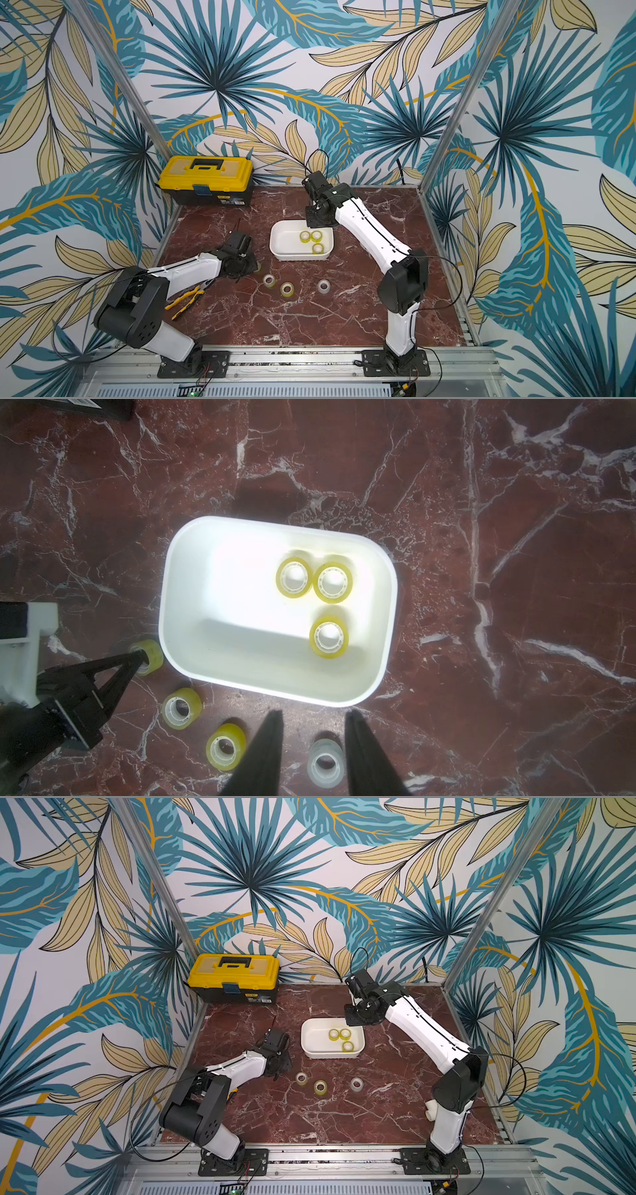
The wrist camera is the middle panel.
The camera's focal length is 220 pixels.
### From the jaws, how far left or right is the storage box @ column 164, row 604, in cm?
Around 16.2 centimetres to the left.

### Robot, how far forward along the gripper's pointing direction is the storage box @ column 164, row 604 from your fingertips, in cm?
It's 14.9 centimetres.

